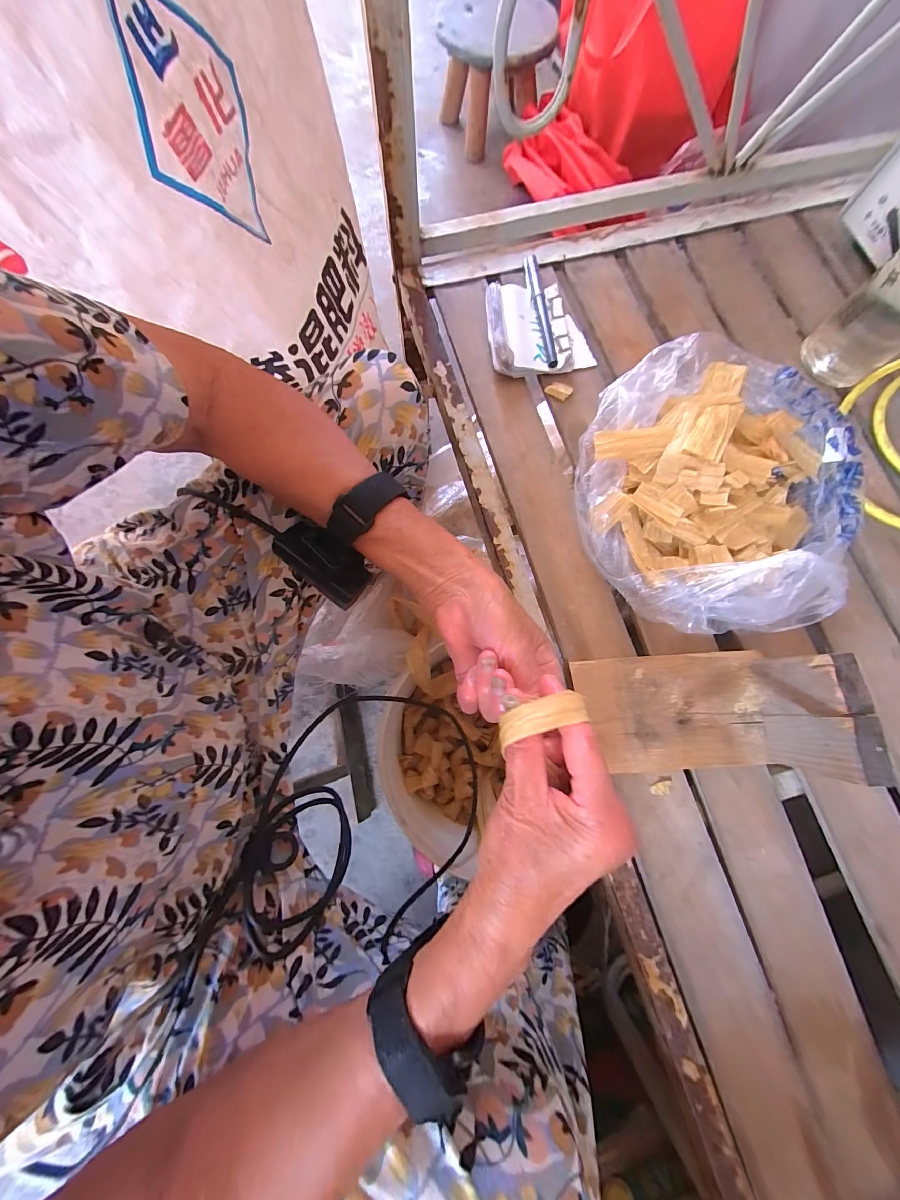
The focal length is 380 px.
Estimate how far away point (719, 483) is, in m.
0.289
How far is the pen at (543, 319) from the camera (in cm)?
39.1
